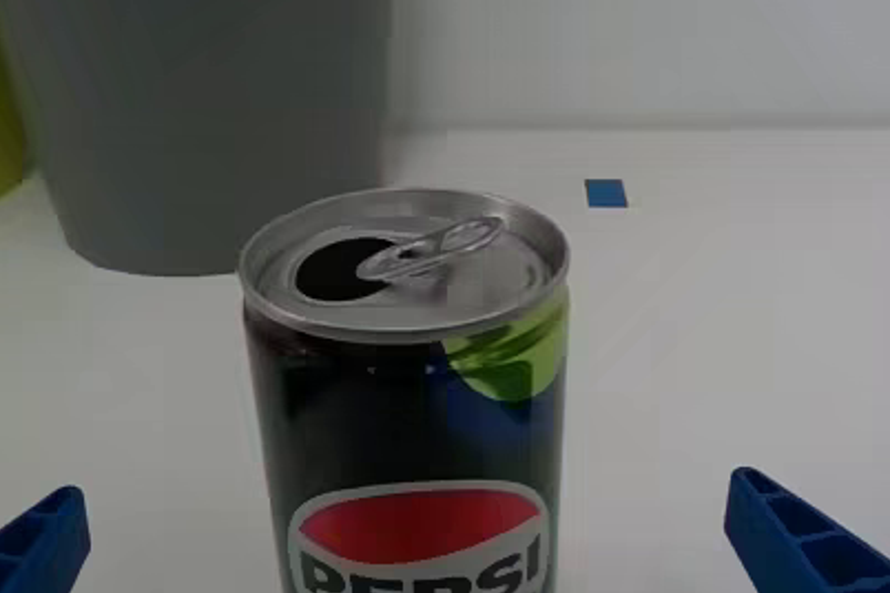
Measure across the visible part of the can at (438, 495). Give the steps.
Actual span: about 4.7 cm
Edges: (271, 495), (556, 495)
Span in pixels = 556 - 271 = 285 px
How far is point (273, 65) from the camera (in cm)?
33.6
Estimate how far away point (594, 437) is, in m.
0.26
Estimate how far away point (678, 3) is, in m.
0.49
